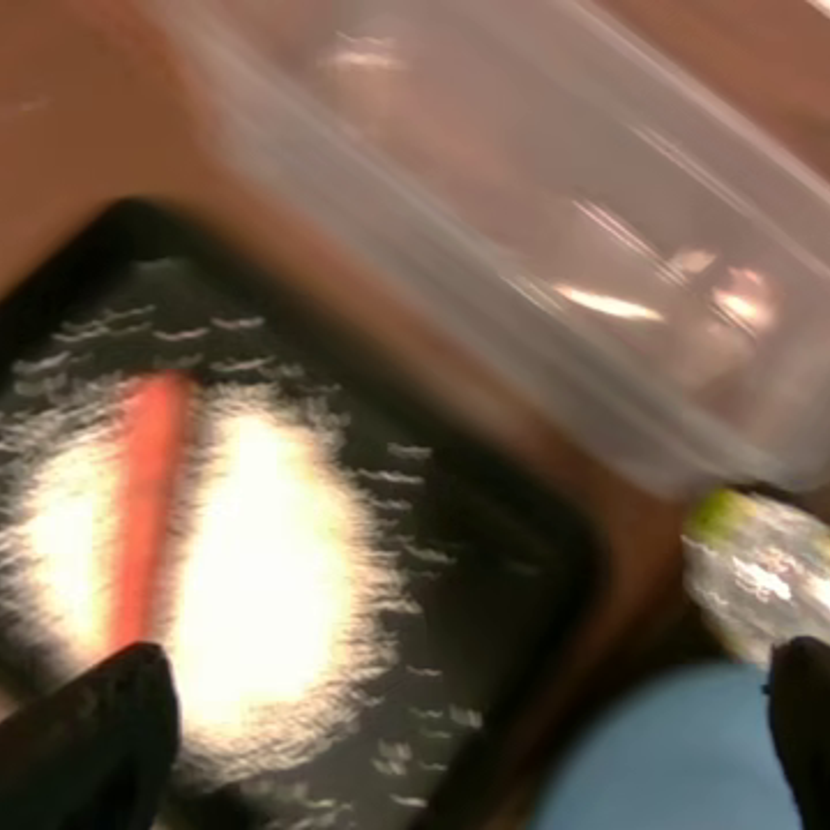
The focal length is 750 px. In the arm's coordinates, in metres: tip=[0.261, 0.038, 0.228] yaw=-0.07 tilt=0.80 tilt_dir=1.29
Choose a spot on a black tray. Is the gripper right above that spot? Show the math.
Black tray: pixel (499, 600)
Spot straight below the gripper: (344, 672)
Error right in the picture ≈ 0.067 m
Error up in the picture ≈ 0.031 m
Picture right, in the arm's axes = (cos(yaw), sin(yaw)) = (cos(-0.07), sin(-0.07)) = (0.998, -0.070)
Picture up, in the arm's axes = (-sin(yaw), cos(yaw)) = (0.070, 0.998)
Move = error right × picture right + error up × picture up = 0.067 × (0.998, -0.070) + 0.031 × (0.070, 0.998) = (0.069, 0.026) m
Target = tip + move = (0.261, 0.038) + (0.069, 0.026) = (0.330, 0.064) m
Distance to move = √(0.069² + 0.026²) = 0.074 m
Lined up (within 0.02 m)? 0.074 ≥ 0.02, so no
